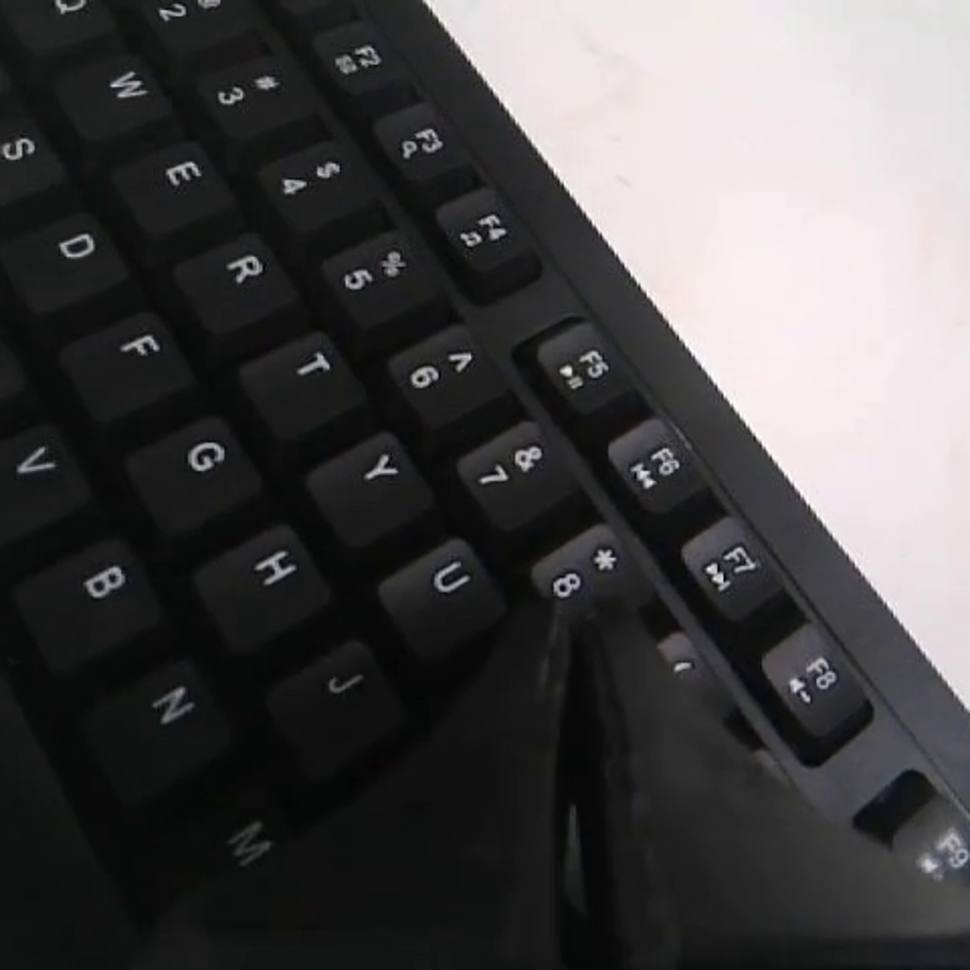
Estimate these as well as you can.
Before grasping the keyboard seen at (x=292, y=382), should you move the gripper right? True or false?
false
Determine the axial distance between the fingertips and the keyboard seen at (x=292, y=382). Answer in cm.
3.9
